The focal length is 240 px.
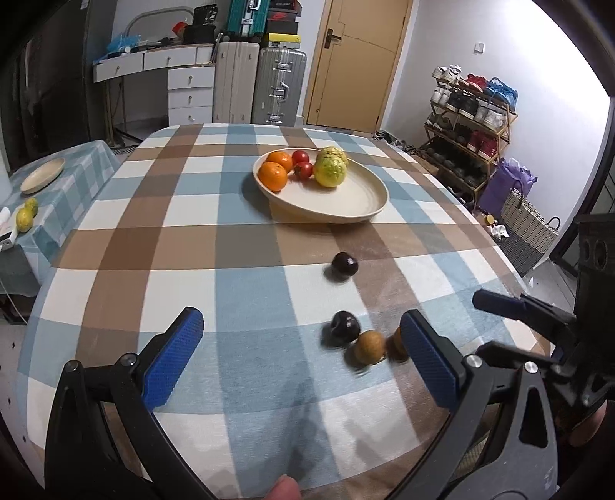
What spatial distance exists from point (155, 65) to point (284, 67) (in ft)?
3.106

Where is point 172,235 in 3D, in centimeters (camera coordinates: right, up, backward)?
(-14.0, 0.6, -23.1)

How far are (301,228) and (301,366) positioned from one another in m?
0.161

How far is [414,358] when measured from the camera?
0.298ft

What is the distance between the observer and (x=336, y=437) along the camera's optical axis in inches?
4.72

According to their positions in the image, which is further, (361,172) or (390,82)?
(390,82)

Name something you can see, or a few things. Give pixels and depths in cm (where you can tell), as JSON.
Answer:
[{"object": "cream plate", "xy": [346, 200], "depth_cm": 33.6}, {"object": "low side table", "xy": [57, 184]}, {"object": "shoe rack", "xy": [469, 127], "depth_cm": 130.3}]

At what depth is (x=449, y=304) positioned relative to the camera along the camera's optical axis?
226 millimetres

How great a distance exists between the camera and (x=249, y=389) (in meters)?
0.139

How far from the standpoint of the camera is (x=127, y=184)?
0.288 metres

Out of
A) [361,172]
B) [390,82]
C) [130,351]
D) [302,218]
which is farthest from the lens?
[390,82]

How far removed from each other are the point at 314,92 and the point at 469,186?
1694 millimetres

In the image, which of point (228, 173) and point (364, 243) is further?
point (228, 173)

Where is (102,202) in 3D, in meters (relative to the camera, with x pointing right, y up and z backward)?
(-0.285, 0.054, -0.246)

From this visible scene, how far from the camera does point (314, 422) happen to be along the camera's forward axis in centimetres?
12.8

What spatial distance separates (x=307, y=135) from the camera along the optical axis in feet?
1.803

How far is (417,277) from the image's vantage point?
0.251 m

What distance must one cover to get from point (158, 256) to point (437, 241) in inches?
14.31
